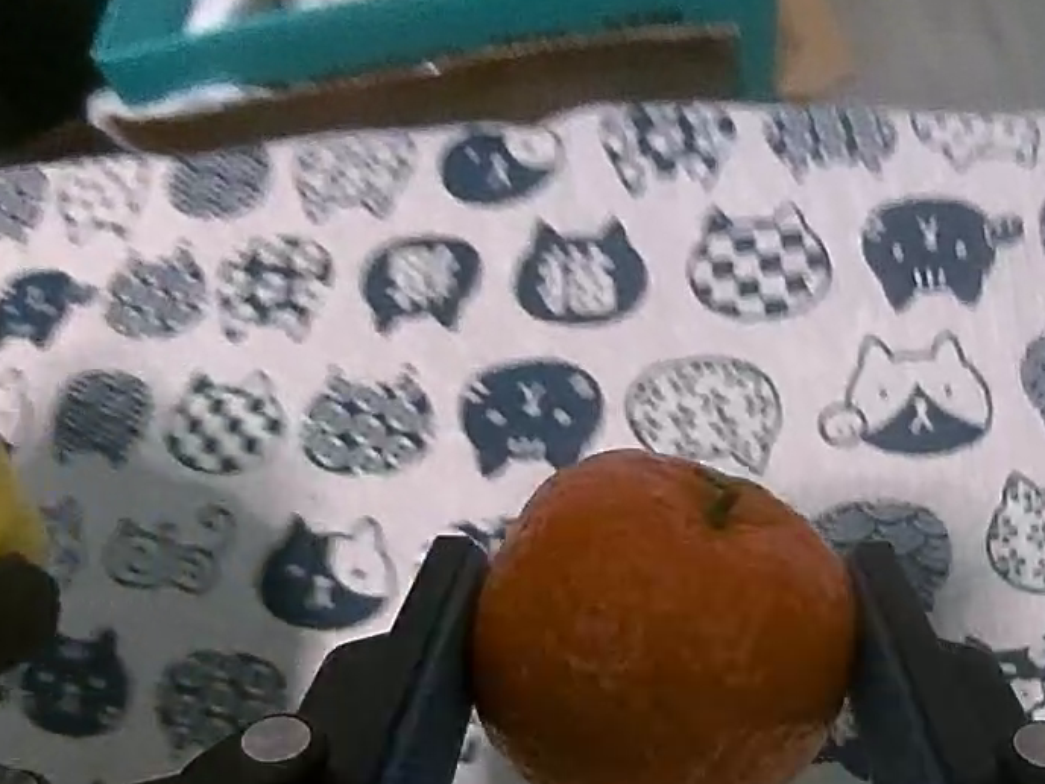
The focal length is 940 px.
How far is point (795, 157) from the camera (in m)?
0.280
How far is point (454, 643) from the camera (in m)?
0.098
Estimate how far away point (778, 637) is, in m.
0.092
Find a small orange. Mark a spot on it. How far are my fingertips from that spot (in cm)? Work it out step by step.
Where the fingertips would meet: at (667, 590), depth: about 12.9 cm
Small orange: at (662, 626), depth: about 9.0 cm
Ahead = object depth - fingertip depth = 9.0 - 12.9 = -3.9 cm
Right of the fingertips: about -0.1 cm
Down from the fingertips: about -0.7 cm
Straight-line distance = sqrt(ahead^2 + right^2 + down^2) = sqrt((-3.9)^2 + (-0.1)^2 + (-0.7)^2) = 4.0 cm
